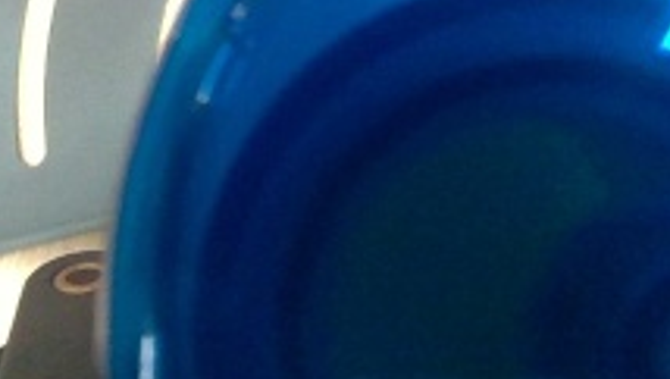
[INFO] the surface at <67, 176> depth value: 7.5 in
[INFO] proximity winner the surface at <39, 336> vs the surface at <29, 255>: the surface at <39, 336>
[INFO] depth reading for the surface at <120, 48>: 7.6 in
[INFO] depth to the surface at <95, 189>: 7.5 in
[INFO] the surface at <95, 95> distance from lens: 7.5 in
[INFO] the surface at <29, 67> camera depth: 7.5 in
